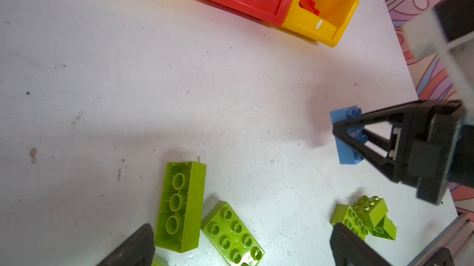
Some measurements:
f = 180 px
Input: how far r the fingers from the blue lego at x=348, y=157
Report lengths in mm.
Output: 187 millimetres
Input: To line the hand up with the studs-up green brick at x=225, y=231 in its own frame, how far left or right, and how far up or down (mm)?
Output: Left 14 millimetres / down 66 millimetres
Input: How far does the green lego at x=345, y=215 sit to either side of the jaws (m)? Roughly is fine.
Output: Right 0.14 metres
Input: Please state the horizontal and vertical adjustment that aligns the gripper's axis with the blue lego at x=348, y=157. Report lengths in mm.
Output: Right 133 millimetres / down 40 millimetres
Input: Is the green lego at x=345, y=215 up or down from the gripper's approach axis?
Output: Down
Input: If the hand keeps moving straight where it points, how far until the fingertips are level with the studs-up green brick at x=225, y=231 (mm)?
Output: 52 millimetres
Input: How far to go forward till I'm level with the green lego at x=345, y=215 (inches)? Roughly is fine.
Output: 4 inches
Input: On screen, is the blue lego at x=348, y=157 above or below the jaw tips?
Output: Above
